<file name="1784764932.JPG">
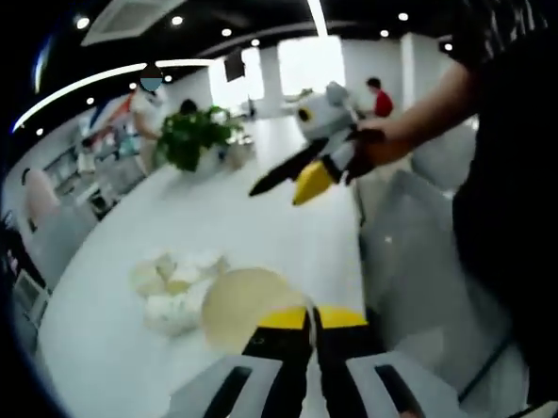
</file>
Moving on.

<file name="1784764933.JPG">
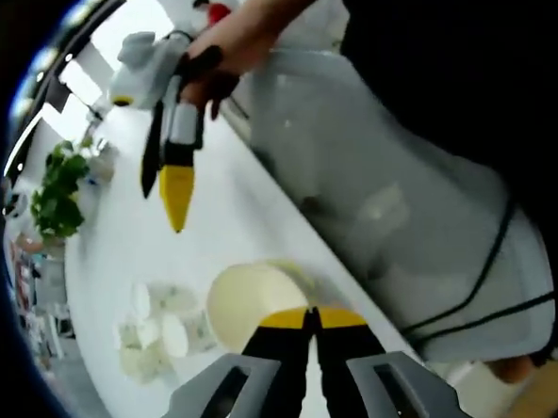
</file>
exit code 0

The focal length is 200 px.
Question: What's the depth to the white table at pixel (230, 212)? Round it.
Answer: 29 centimetres

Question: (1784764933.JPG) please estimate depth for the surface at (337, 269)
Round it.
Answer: 22 centimetres

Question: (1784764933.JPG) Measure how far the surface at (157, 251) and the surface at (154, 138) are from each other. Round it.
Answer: 21 centimetres

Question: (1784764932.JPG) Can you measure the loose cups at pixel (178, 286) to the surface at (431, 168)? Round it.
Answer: 128 centimetres

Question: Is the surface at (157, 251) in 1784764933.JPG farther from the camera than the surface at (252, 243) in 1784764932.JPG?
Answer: no

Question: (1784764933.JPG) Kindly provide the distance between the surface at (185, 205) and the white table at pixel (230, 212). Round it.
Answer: 14 centimetres

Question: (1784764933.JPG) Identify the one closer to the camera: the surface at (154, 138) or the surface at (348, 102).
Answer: the surface at (348, 102)

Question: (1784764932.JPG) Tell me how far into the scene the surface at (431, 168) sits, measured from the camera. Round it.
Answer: 91 centimetres

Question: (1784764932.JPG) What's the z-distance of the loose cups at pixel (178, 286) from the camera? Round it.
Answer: 27 centimetres

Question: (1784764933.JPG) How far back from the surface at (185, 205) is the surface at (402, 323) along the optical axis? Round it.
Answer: 3 centimetres

